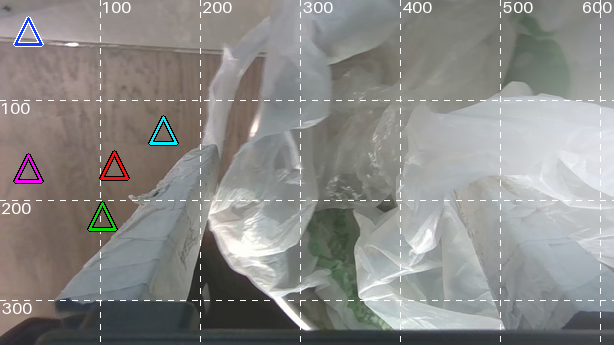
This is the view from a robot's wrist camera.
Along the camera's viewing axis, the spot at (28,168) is 47.1 centimeters out.
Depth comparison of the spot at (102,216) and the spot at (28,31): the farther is the spot at (102,216).
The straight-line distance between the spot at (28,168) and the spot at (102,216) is 12.9 centimeters.
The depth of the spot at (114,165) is 45.5 centimeters.
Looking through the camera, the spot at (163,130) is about 42.9 centimeters away.
